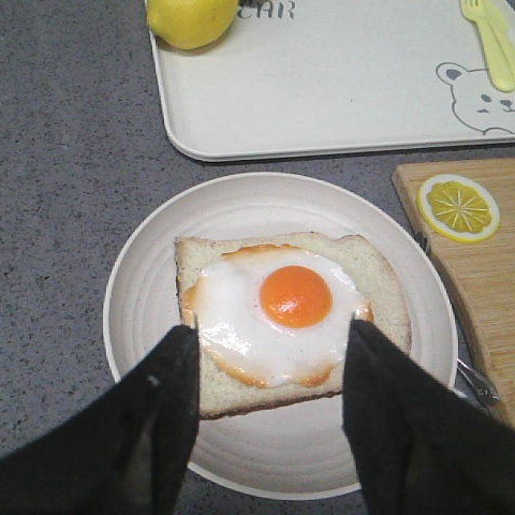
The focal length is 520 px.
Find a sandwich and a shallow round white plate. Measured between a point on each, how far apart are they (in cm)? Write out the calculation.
Sandwich: at (287, 318), depth ~ 29.3 cm
Shallow round white plate: at (141, 321), depth ~ 30.0 cm
Difference across the image ~ 8.3 cm
Depth difference = 30.0 - 29.3 = 0.7 cm
Straight-line distance = sqrt(difference across the image**2 + depth difference**2) = sqrt(8.3**2 + 0.7**2) = 8.3 cm
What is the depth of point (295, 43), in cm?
47.9
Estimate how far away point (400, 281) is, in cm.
33.0
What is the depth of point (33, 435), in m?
0.263
